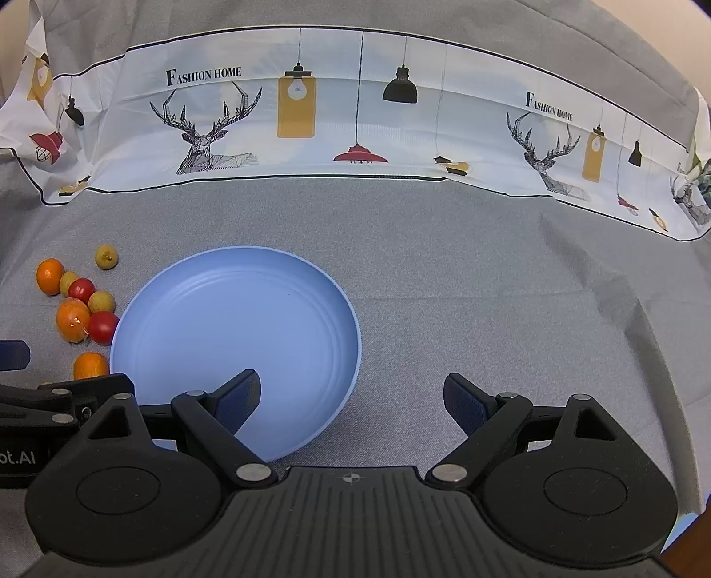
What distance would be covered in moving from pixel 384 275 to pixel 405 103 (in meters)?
0.34

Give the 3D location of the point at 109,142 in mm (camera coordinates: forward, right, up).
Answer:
(429, -434, 277)

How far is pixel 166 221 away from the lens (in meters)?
0.35

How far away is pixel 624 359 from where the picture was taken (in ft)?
0.93

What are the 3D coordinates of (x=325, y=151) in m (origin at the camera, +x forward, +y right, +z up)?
(0.474, -0.041, 0.224)

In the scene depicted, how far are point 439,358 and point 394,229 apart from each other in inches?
6.46

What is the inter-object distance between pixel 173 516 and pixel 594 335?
403mm

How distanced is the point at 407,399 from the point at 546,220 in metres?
0.36

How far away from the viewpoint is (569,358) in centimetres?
28.2

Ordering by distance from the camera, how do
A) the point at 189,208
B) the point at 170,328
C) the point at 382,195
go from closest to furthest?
the point at 170,328 → the point at 189,208 → the point at 382,195

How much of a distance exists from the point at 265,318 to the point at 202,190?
233 millimetres

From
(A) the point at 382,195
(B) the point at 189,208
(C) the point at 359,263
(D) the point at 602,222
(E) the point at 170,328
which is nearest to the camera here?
(E) the point at 170,328

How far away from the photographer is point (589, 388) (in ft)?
0.85

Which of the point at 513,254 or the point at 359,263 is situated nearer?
the point at 359,263

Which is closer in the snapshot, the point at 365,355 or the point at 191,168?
the point at 365,355

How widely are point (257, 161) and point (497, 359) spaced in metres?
0.41

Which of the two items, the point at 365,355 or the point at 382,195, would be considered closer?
the point at 365,355

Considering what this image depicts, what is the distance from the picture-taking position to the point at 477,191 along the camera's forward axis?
0.44 meters

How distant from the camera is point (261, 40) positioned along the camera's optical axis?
0.39 meters

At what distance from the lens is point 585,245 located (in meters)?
0.40

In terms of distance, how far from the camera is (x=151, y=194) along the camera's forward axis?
378 millimetres

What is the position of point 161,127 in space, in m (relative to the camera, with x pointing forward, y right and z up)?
(0.447, -0.328, 0.292)

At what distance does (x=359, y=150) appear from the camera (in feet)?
1.59
